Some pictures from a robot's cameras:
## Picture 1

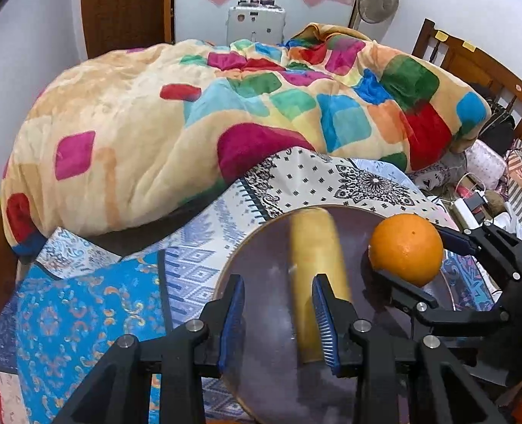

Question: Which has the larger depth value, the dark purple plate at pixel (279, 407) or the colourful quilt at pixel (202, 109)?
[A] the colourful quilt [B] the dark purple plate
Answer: [A]

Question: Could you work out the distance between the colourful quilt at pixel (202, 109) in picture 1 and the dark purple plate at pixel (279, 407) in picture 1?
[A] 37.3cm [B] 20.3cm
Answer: [A]

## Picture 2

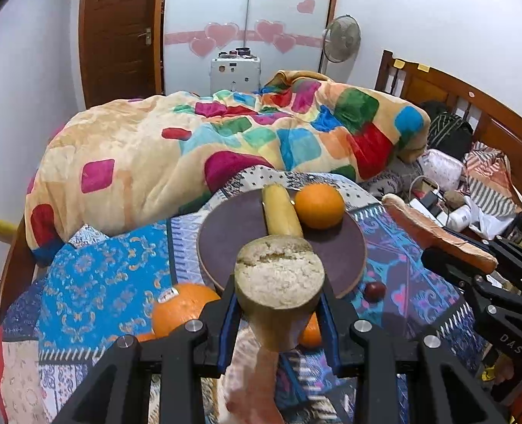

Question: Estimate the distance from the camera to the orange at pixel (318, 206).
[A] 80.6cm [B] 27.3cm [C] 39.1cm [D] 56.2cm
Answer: [B]

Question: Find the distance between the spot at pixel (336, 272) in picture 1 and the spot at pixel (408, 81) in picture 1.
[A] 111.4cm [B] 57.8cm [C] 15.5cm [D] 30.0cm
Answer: [B]

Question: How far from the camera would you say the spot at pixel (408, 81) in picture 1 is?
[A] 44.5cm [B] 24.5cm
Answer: [A]

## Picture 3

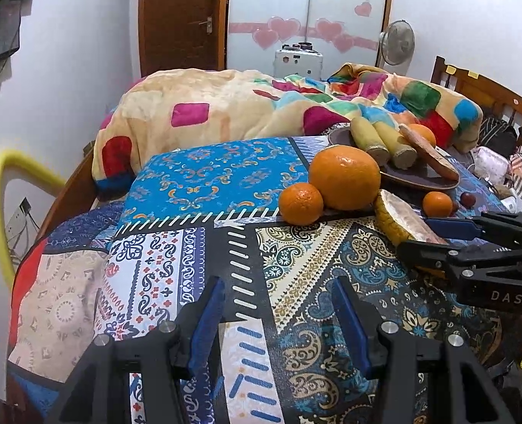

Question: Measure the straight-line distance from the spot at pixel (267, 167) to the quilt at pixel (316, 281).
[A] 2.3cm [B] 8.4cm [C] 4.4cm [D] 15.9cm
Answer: [D]

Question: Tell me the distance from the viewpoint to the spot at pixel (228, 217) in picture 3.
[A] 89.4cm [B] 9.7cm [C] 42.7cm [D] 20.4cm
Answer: [D]

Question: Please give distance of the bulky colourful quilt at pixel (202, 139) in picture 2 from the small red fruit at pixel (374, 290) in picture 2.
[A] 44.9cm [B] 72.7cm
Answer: [A]

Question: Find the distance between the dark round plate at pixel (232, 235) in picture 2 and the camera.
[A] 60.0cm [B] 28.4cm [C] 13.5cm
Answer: [B]

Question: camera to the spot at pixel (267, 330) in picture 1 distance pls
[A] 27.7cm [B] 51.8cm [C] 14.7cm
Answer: [C]

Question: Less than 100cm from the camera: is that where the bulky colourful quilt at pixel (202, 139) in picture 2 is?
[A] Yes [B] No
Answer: [A]

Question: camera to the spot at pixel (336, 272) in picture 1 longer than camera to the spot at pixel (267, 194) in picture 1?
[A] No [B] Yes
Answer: [A]

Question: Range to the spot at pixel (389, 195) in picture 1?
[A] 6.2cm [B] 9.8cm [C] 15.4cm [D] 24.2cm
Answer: [D]

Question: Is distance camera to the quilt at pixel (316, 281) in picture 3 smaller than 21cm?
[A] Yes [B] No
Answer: [A]

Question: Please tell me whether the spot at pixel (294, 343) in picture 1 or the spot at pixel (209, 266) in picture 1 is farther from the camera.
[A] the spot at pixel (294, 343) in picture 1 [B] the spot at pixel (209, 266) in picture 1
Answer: [B]

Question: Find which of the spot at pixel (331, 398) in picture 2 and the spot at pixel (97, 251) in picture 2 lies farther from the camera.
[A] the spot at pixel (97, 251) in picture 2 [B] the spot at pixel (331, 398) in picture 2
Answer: [A]

